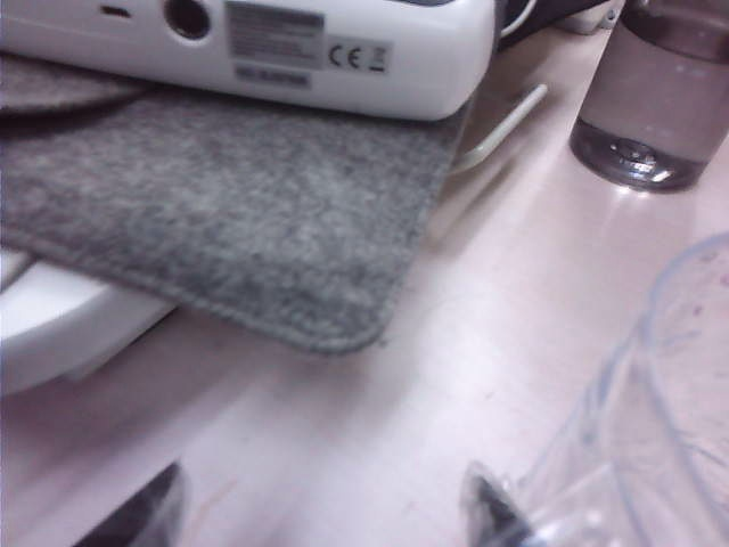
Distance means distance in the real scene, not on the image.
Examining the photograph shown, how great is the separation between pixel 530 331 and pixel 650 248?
3.33 inches

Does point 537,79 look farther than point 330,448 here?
Yes

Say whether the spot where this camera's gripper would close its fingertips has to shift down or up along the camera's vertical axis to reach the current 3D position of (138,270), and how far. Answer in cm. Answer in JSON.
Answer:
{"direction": "up", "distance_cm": 3.9}

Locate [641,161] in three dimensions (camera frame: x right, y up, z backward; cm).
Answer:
(13.4, 5.7, -26.1)

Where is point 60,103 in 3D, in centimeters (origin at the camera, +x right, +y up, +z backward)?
(-8.4, 4.6, -13.9)

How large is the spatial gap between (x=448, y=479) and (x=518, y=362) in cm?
5.2

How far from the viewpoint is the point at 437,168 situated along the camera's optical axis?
0.509ft

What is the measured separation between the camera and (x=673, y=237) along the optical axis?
0.803 ft

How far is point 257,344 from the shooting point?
18.2cm

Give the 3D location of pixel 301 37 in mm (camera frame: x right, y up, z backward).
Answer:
(-20, 64, -139)

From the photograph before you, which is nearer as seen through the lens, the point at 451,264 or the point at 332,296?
the point at 332,296

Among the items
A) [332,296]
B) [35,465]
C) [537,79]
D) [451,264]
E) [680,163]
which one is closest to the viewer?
[332,296]

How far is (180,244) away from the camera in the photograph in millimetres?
117

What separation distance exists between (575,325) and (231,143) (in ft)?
0.467

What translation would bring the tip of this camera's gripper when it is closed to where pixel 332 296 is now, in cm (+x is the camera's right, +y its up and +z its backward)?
(0.0, 3.3, -2.3)

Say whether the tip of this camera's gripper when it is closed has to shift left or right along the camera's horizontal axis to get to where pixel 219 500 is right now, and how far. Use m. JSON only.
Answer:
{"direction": "left", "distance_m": 0.034}

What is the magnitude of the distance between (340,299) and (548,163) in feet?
0.664

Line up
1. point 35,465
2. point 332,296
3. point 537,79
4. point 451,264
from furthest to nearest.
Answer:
1. point 537,79
2. point 451,264
3. point 35,465
4. point 332,296

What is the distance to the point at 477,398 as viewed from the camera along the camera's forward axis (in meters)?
0.174

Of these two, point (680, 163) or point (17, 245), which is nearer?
point (17, 245)

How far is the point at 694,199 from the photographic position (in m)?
0.268

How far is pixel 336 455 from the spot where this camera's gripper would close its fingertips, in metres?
0.064

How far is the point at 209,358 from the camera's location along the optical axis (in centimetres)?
17.7

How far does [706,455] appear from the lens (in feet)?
0.550

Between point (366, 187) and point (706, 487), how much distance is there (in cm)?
13.9

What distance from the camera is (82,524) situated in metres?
0.139
